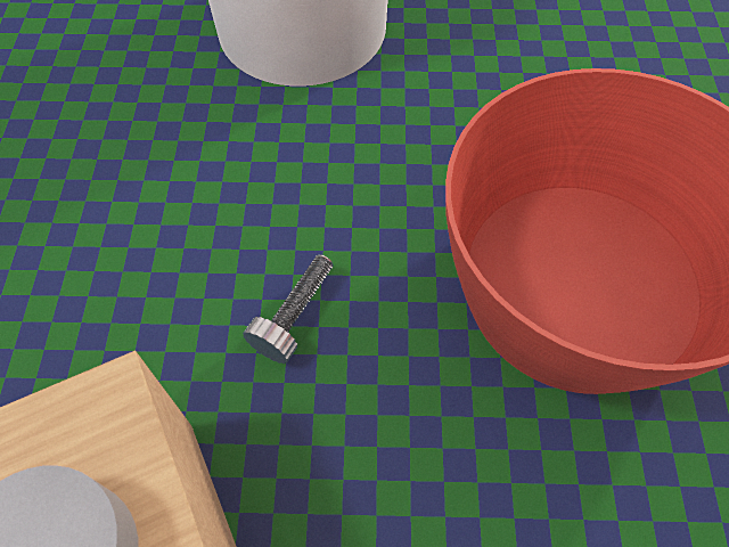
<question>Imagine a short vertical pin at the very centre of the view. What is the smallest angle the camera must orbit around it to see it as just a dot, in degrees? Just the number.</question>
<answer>30</answer>
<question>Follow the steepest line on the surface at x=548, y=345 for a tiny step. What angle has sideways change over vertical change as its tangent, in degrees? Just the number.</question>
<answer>7</answer>
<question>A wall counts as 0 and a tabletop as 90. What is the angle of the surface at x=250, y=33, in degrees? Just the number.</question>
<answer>2</answer>
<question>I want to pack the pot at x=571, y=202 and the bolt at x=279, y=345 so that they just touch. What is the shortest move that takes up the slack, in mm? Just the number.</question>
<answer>48</answer>
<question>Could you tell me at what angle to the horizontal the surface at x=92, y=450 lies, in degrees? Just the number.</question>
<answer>0</answer>
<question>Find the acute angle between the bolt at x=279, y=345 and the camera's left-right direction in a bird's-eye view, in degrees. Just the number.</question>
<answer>61</answer>
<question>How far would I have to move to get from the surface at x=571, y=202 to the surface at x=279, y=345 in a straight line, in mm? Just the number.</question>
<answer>134</answer>
